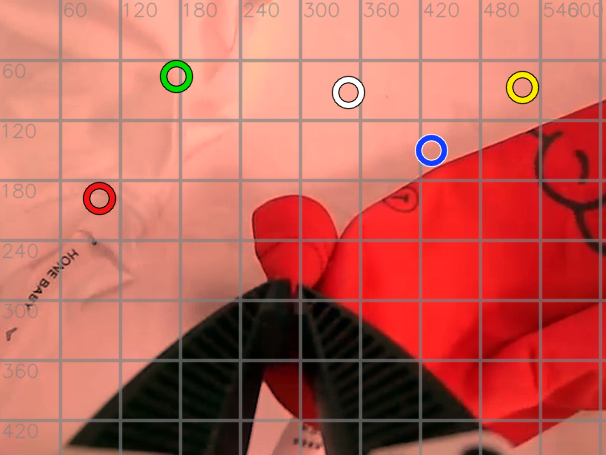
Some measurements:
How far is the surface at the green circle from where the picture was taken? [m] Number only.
0.188

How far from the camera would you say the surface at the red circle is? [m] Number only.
0.198

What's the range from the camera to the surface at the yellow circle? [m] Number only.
0.196

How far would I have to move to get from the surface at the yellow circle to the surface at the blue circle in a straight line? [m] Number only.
0.042

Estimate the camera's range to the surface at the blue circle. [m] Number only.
0.197

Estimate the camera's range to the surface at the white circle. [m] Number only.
0.203

